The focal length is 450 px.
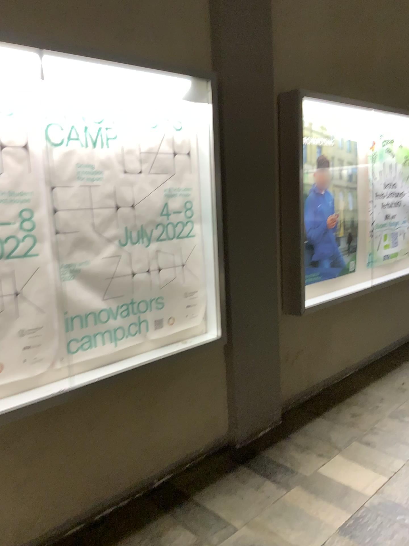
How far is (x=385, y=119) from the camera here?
371 cm

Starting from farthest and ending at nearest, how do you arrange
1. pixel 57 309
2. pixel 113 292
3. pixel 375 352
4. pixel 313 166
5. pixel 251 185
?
pixel 375 352, pixel 313 166, pixel 251 185, pixel 113 292, pixel 57 309

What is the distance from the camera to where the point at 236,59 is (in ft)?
8.50

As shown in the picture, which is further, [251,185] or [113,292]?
[251,185]

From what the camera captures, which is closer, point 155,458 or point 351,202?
point 155,458

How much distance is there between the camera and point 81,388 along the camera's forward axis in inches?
82.9

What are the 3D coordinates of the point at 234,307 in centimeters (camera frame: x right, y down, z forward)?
(19, 24, 276)

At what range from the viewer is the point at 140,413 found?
7.99ft

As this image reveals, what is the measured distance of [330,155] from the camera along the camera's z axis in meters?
3.40

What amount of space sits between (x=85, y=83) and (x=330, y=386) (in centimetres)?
288

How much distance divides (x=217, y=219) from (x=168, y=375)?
0.93 m

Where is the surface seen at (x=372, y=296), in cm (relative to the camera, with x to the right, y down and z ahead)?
(153, 27, 412)

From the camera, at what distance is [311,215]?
10.7ft

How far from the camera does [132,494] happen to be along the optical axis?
2426 mm

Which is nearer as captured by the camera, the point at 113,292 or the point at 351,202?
the point at 113,292

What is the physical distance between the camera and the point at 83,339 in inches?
84.1

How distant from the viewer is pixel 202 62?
2.52 meters

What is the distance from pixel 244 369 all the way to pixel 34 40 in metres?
2.09

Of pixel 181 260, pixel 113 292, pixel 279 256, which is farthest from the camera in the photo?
pixel 279 256

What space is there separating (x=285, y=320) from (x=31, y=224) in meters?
1.94

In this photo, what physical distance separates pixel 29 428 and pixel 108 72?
1.60 m

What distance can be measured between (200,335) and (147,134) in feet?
3.79

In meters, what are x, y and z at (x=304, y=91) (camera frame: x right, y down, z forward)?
(0.70, -1.21, 3.13)
